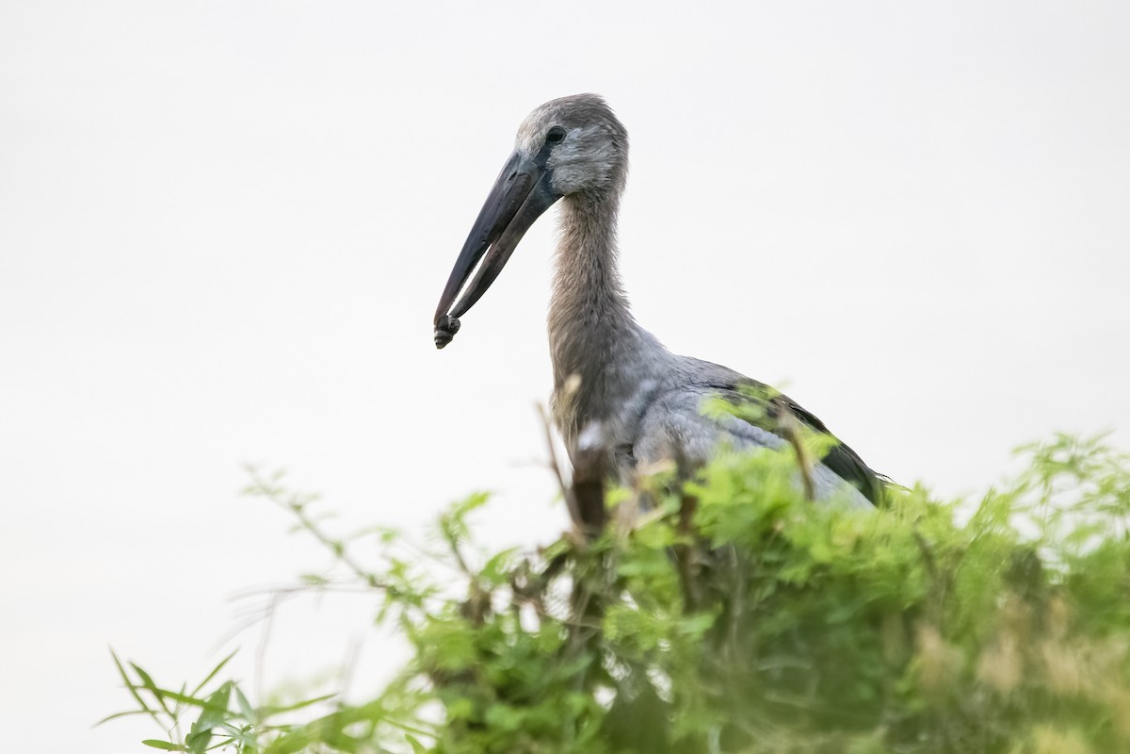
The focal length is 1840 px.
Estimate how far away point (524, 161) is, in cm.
149.9
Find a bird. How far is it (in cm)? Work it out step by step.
Location: (603, 328)
Endpoints: (504, 165), (849, 504)
Size in pixels = √((849 − 504)² + (504 − 165)²) = 484 px
True size ≈ 37.0 cm
Distance = focal length × true size ÷ size in pixels = 1840 × 37.0 ÷ 484 = 140.7 cm
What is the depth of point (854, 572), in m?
0.795
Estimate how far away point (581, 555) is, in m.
0.791
